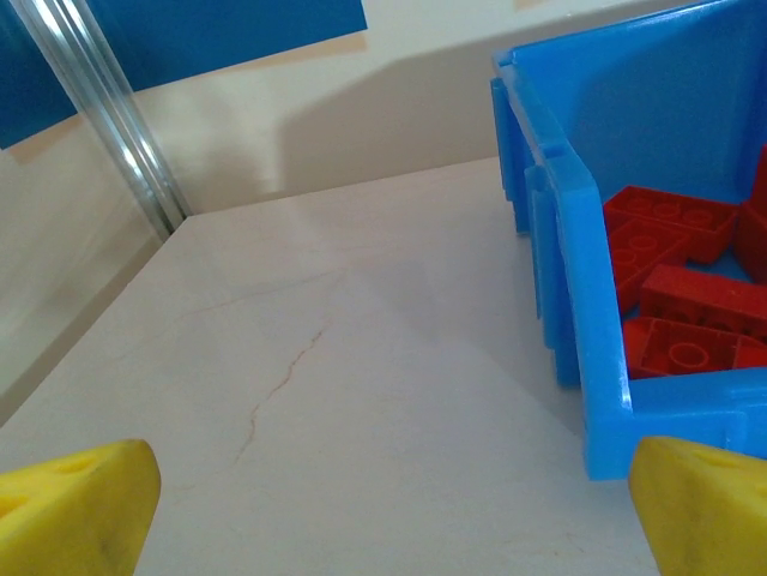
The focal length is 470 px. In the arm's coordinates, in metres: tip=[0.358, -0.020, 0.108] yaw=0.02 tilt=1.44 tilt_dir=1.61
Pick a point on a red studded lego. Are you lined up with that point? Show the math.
Red studded lego: at (675, 293)
Spot straight below the gripper: below the image
Gap right in the image ≈ 0.114 m
Gap up in the image ≈ 0.109 m
Image right, in the arm's axes = (cos(yaw), sin(yaw)) = (cos(0.02), sin(0.02)) = (1.000, 0.020)
Image up, in the arm's axes = (-sin(yaw), cos(yaw)) = (-0.020, 1.000)
Move = gap right × image right + gap up × image up = 0.114 × (1.000, 0.020) + 0.109 × (-0.020, 1.000) = (0.112, 0.111) m
Target = tip + move = (0.358, -0.020) + (0.112, 0.111) = (0.470, 0.091) m
Distance to move = √(0.112² + 0.111²) = 0.158 m
Lined up (within 0.02 m)? 0.158 ≥ 0.02, so no
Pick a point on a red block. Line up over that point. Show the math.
Red block: at (707, 221)
Spot straight below the gripper: below the image
Gap right in the image ≈ 0.162 m
Gap up in the image ≈ 0.171 m
Image right, in the arm's axes = (cos(yaw), sin(yaw)) = (cos(0.02), sin(0.02)) = (1.000, 0.020)
Image up, in the arm's axes = (-sin(yaw), cos(yaw)) = (-0.020, 1.000)
Move = gap right × image right + gap up × image up = 0.162 × (1.000, 0.020) + 0.171 × (-0.020, 1.000) = (0.159, 0.174) m
Target = tip + move = (0.358, -0.020) + (0.159, 0.174) = (0.517, 0.154) m
Distance to move = √(0.159² + 0.174²) = 0.236 m
Lined up already (within 0.02 m)? 0.236 ≥ 0.02, so no
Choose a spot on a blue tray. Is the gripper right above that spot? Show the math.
Blue tray: at (651, 101)
Spot straight below the gripper: below the image
Gap right in the image ≈ 0.165 m
Gap up in the image ≈ 0.248 m
Image right, in the arm's axes = (cos(yaw), sin(yaw)) = (cos(0.02), sin(0.02)) = (1.000, 0.020)
Image up, in the arm's axes = (-sin(yaw), cos(yaw)) = (-0.020, 1.000)
Move = gap right × image right + gap up × image up = 0.165 × (1.000, 0.020) + 0.248 × (-0.020, 1.000) = (0.160, 0.251) m
Target = tip + move = (0.358, -0.020) + (0.160, 0.251) = (0.518, 0.231) m
Distance to move = √(0.160² + 0.251²) = 0.298 m
Lined up (within 0.02 m)? 0.298 ≥ 0.02, so no
